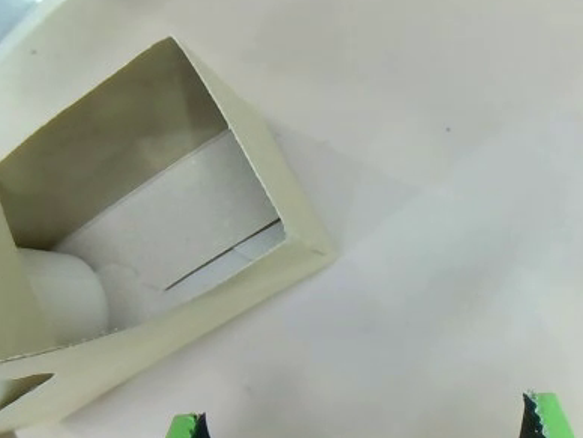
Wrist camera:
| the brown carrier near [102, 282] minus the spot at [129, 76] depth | 3.5 in |
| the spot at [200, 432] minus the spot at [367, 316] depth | -4.3 in |
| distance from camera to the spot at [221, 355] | 9.8 in |
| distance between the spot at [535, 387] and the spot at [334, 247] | 4.3 in |
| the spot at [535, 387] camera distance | 8.3 in |
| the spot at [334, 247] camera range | 9.6 in |
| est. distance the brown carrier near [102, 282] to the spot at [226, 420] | 3.7 in |
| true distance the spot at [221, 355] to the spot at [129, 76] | 5.3 in |
